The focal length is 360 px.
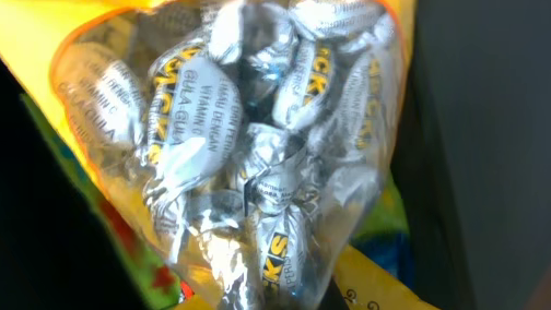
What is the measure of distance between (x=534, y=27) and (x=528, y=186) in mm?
92

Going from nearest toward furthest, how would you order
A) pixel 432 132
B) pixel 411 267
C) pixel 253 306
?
pixel 253 306 < pixel 432 132 < pixel 411 267

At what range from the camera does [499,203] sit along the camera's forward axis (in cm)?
17.8

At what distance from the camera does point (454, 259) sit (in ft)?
0.510

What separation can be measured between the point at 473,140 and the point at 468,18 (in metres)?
0.055

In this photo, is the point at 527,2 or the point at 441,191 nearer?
the point at 441,191

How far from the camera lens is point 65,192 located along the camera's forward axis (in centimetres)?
18.6

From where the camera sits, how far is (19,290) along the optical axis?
0.156 meters

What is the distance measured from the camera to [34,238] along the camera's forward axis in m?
0.175

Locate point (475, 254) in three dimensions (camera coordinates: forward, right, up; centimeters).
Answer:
(16.5, 9.3, -4.7)

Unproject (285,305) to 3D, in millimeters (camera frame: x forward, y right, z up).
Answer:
(68, 2, -29)

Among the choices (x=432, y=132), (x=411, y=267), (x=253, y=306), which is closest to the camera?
(x=253, y=306)

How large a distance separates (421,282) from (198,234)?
0.468 feet

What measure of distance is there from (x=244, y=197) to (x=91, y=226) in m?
0.151

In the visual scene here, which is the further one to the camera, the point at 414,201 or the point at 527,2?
the point at 527,2

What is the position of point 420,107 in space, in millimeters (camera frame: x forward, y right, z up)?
(138, 57, 19)

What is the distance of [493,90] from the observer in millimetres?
173

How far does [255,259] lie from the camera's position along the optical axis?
72mm

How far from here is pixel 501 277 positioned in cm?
18.0

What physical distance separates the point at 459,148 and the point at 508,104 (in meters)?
0.056

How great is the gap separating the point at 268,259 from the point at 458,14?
0.141m

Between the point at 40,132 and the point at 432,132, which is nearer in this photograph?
the point at 432,132

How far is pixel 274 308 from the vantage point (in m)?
0.069
